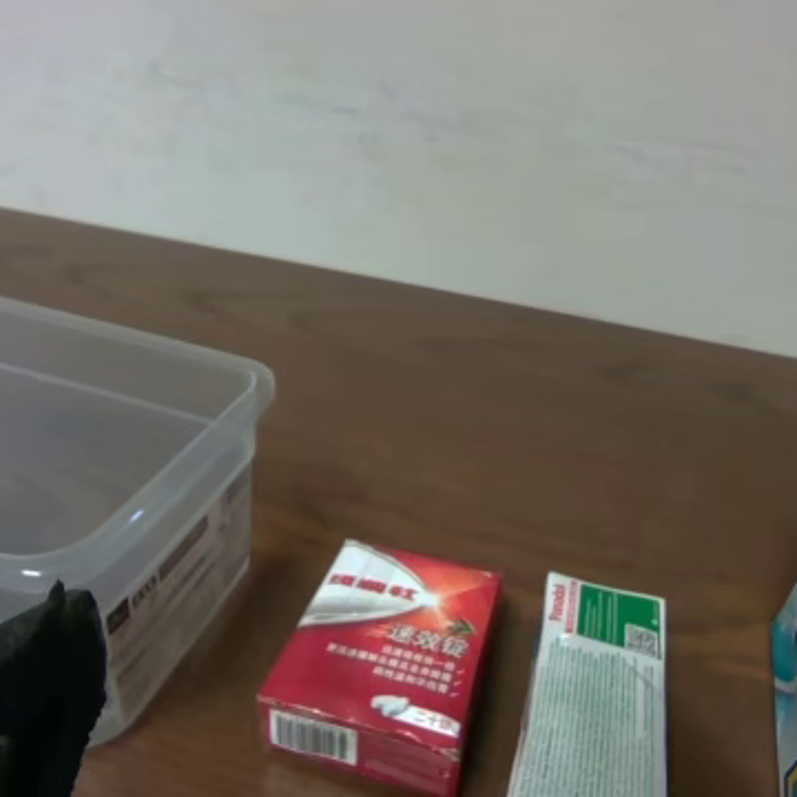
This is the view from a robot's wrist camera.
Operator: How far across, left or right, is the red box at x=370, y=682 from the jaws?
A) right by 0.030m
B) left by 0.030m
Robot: B) left by 0.030m
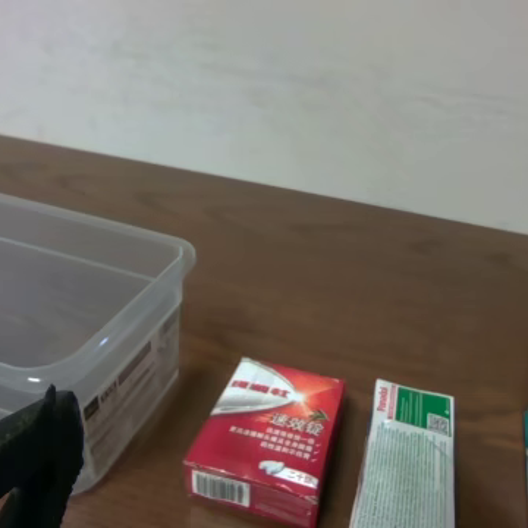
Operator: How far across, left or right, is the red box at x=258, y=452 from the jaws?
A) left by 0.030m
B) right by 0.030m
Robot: A) left by 0.030m
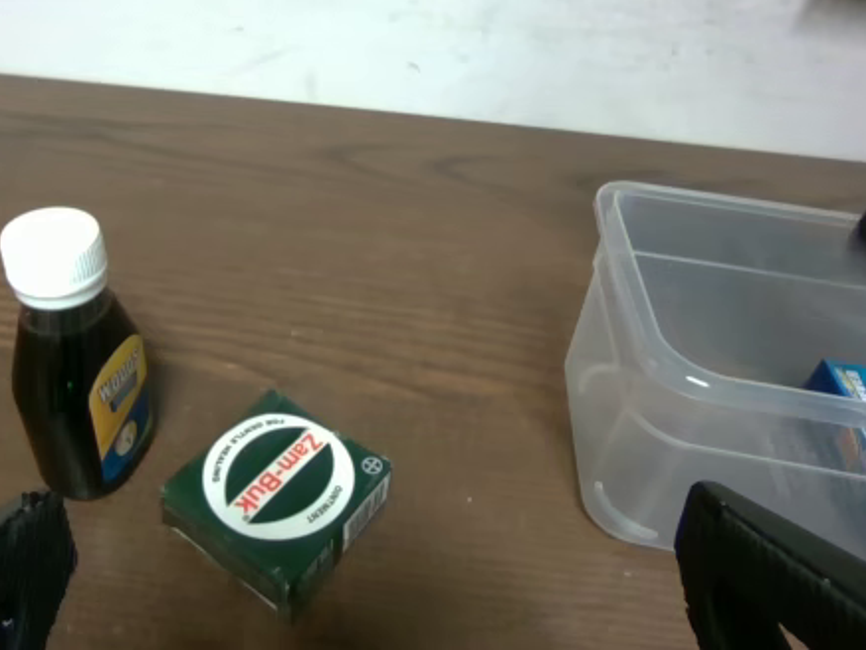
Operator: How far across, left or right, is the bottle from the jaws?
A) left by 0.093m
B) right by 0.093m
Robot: A) left by 0.093m
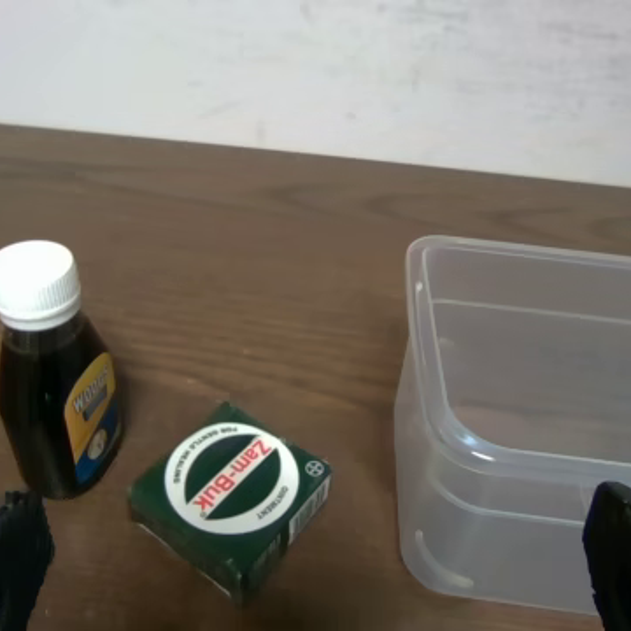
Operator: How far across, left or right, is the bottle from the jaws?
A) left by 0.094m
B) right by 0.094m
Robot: A) left by 0.094m
